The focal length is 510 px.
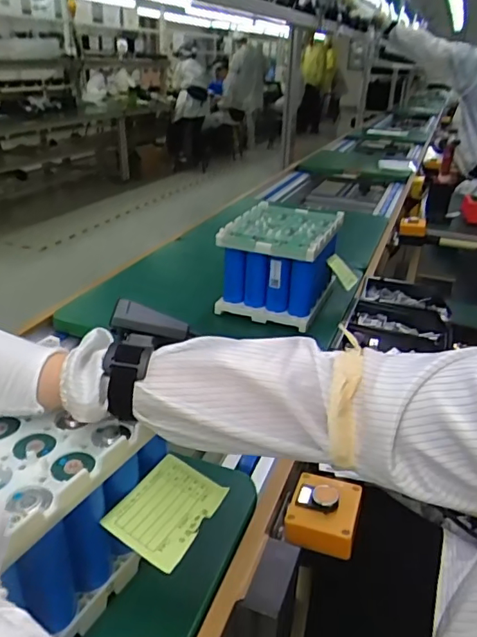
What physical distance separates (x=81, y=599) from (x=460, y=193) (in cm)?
202.5

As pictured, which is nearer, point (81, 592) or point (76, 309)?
point (81, 592)

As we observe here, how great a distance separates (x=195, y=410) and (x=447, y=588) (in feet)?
1.30

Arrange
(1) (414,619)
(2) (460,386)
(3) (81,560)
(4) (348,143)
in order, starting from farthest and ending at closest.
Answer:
1. (4) (348,143)
2. (1) (414,619)
3. (3) (81,560)
4. (2) (460,386)

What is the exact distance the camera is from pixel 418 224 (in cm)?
146.0

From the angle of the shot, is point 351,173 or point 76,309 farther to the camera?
point 351,173

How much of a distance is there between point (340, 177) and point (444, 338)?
62.25 inches

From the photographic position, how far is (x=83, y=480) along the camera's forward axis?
1.225 feet

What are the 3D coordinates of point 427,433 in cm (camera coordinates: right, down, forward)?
(12.5, 7.7, 33.8)

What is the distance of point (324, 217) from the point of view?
3.268 ft

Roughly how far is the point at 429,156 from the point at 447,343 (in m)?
1.88

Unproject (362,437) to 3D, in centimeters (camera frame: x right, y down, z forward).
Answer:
(9.1, 8.7, 37.2)

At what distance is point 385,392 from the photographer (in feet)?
1.16

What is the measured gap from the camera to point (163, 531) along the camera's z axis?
41.3cm

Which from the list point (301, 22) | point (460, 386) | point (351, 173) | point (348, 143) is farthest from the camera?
point (348, 143)

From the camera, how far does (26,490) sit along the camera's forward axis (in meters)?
0.37

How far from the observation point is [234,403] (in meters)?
0.40

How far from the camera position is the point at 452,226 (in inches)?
64.02

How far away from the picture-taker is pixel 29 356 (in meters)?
0.42

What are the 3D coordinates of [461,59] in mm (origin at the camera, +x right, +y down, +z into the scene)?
(901, -1044, 2050)

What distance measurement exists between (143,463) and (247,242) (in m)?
0.49

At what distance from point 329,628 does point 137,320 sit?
743mm
